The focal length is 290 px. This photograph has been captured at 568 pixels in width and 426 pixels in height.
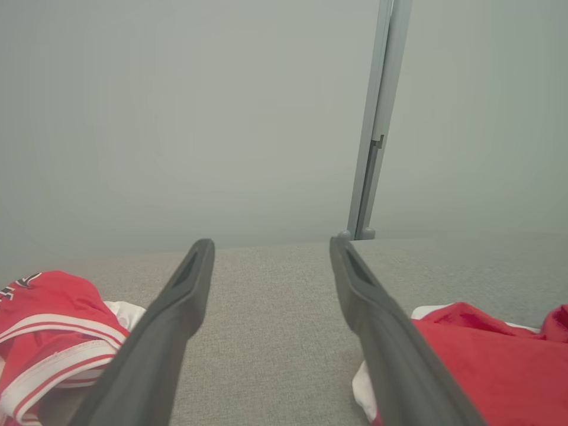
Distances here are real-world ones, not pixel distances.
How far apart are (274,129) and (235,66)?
0.154 meters

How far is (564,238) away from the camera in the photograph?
573 millimetres

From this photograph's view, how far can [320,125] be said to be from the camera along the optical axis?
2.299 feet

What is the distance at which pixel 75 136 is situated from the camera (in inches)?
23.69

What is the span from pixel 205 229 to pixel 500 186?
85.9cm

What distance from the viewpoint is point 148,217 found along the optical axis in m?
0.705

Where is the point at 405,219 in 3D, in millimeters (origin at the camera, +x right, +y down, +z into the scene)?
(360, 20, 868)

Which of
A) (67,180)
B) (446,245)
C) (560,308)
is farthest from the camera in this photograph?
(67,180)

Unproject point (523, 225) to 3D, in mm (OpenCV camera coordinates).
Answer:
(781, 39, 943)

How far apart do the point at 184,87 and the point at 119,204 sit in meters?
0.309

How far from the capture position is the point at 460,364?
0.757 feet

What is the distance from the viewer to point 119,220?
69.2 cm

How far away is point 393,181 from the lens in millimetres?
808

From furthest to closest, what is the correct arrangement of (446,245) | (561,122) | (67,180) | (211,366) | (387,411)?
(561,122) → (67,180) → (446,245) → (211,366) → (387,411)

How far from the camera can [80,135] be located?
1.976ft

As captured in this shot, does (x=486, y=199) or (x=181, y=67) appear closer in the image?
(x=181, y=67)

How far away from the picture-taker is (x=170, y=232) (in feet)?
2.405

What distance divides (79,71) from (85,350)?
565 millimetres

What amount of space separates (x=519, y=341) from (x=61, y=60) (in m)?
0.813

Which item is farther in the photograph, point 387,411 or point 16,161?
point 16,161

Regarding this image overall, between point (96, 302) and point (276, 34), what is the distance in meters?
0.585

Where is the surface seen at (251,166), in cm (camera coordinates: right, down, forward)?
(-7.7, -11.2, 70.8)

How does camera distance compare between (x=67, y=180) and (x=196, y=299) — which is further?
(x=67, y=180)
